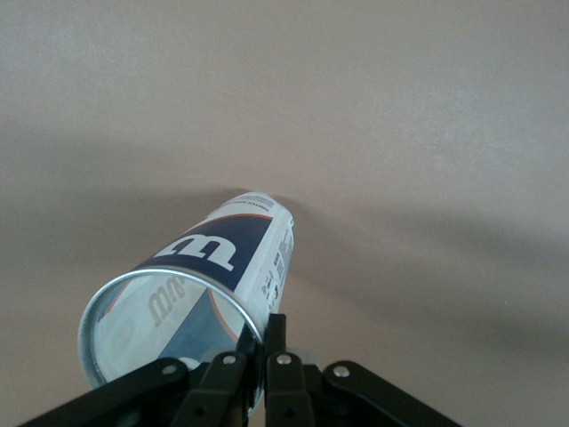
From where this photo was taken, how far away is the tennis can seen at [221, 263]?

The camera is 14.9cm from the tennis can seen at [221, 263].

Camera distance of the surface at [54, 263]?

Somewhere near 35.7cm.

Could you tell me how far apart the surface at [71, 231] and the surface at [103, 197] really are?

5.1cm or so.

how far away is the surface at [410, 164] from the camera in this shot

34.8cm or so.

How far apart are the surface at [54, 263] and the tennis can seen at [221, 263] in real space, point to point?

Roughly 30.1cm.

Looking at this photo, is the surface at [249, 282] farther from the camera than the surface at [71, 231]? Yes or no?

No.

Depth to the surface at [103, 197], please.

I'd say 34.4cm.

